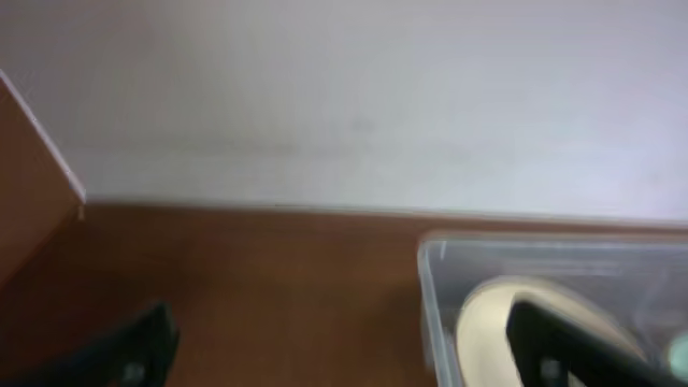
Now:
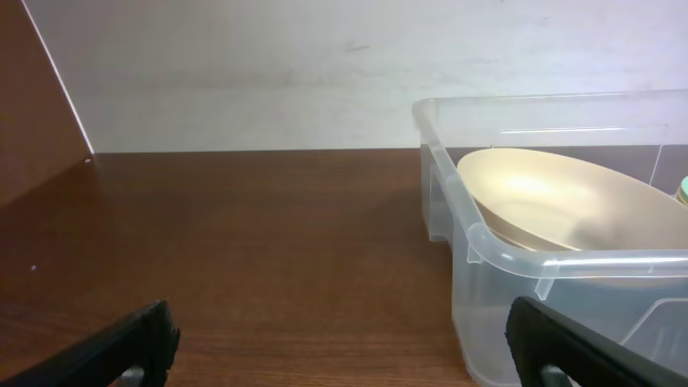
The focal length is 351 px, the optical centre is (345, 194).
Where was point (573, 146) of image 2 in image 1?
[577, 280]
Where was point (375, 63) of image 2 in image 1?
[382, 139]
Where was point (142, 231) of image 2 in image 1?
hidden
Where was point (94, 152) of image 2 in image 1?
[85, 196]
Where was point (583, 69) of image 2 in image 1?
[600, 157]
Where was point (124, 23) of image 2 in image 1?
[107, 82]
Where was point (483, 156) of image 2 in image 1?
[486, 300]
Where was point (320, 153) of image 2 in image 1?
[321, 214]
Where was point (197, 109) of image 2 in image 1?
[192, 165]
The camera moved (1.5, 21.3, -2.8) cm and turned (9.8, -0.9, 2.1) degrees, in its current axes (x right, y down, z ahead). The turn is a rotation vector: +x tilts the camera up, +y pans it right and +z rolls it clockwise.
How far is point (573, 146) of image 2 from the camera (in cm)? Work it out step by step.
In image 1: (577, 280)
Lens distortion: small
Corrected for the turn = (577, 280) rotated by (-9.8, 0.9, -2.1) degrees = (603, 339)
Disparity in y = 339 - 146 = 193 px
Pixels from centre = 339 - 194 = 145 px
Depth = (focal length · move down - pixels from centre · move ahead) / disparity = (351 · 21.3 - 145 · (-2.8)) / 193 = (7476.3 - (-406)) / 193 = 7882.3 / 193 = 40.8 cm
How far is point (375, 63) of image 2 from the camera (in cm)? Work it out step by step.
In image 1: (382, 139)
Lens distortion: small
Corrected for the turn = (382, 139) rotated by (-9.8, 0.9, -2.1) degrees = (386, 198)
Disparity in y = 198 - 63 = 135 px
Pixels from centre = 198 - 194 = 4 px
Depth = (focal length · move down - pixels from centre · move ahead) / disparity = (351 · 21.3 - 4 · (-2.8)) / 135 = (7476.3 - (-11.2)) / 135 = 7487.5 / 135 = 55.5 cm
